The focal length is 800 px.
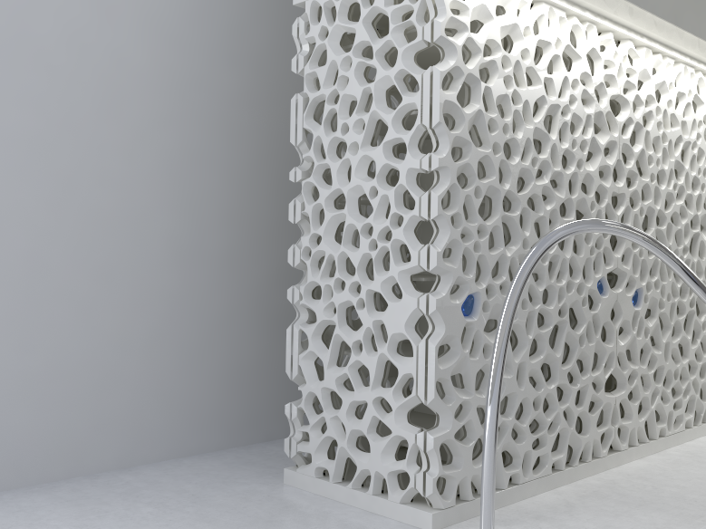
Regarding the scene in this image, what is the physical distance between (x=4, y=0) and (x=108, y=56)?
718 millimetres

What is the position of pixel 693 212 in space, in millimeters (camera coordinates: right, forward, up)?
(2846, 6636, 435)

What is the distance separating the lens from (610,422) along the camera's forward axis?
5.69 metres

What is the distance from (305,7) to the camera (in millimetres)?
5126

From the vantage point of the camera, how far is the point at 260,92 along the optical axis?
631cm

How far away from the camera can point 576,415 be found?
211 inches

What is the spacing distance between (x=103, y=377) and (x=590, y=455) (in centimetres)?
335

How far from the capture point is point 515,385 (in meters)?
4.86

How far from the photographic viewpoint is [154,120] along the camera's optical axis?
567 cm

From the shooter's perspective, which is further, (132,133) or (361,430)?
(132,133)

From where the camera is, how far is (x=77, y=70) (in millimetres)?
5278

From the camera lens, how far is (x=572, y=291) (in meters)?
5.32

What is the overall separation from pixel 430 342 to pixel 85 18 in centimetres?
313

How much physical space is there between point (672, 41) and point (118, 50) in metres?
4.06

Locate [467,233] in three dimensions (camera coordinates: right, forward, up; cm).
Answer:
(65, 456, 18)

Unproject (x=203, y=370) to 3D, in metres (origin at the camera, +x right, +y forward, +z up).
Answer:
(-1.11, 6.00, -0.79)

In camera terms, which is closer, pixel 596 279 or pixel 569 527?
pixel 569 527

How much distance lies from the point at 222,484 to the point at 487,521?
2.40 metres

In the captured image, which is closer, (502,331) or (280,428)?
(502,331)

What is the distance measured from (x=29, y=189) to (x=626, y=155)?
415 centimetres

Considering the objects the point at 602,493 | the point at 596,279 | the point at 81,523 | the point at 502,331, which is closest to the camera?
the point at 502,331

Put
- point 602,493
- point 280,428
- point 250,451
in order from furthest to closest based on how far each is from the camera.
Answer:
point 280,428 → point 250,451 → point 602,493

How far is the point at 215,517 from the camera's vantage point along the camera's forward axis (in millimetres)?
4546
